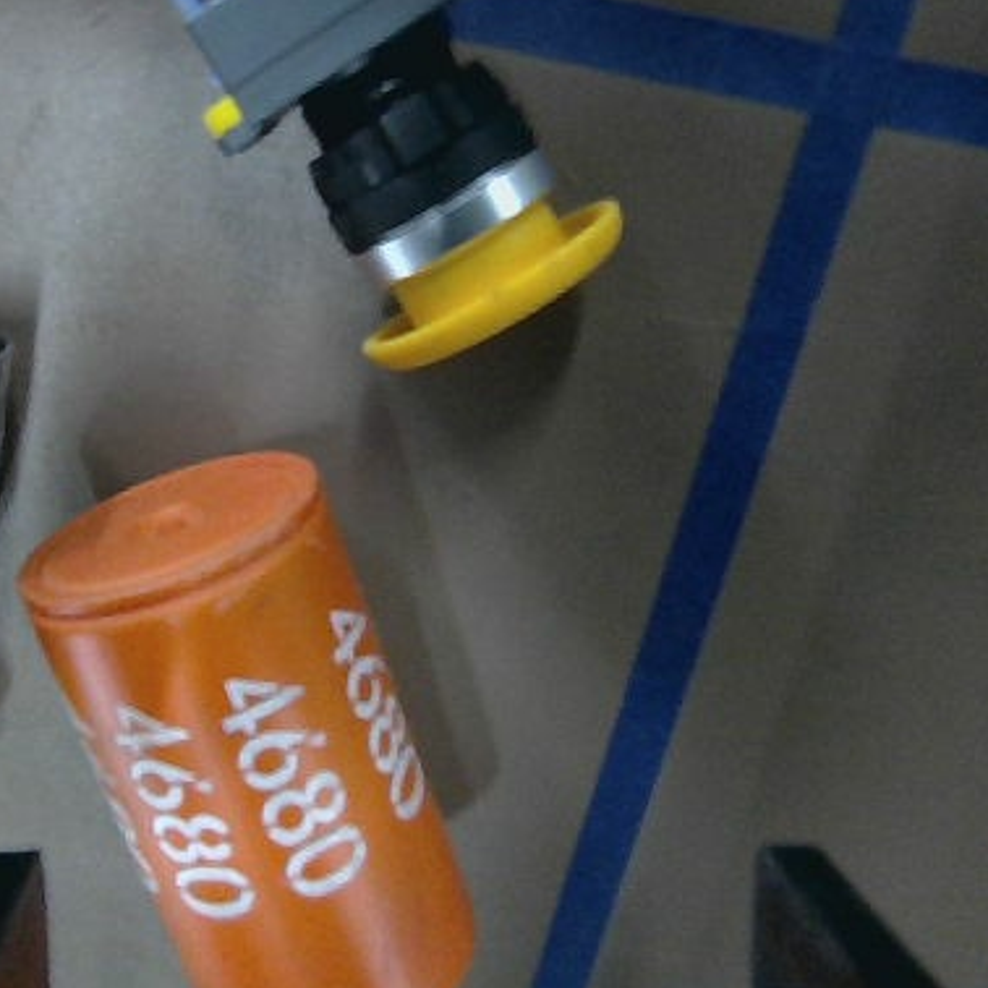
the orange cylinder near column 197, row 610 target offset from the jaw tips = 0.03 meters left / 0.04 meters up / 0.00 meters back
